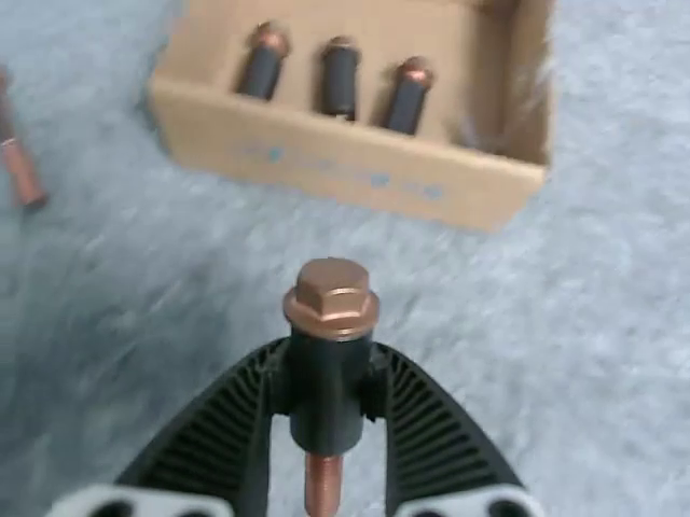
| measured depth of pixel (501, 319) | 21.6 cm. |
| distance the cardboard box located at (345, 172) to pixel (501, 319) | 9.4 cm. |
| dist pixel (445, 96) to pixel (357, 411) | 20.0 cm. |
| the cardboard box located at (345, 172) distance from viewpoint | 20.3 cm. |
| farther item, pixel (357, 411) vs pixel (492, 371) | Pixel (492, 371). |
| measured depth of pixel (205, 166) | 21.7 cm. |
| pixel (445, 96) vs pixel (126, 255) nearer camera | Pixel (126, 255). |
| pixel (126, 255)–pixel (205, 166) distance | 5.1 cm. |
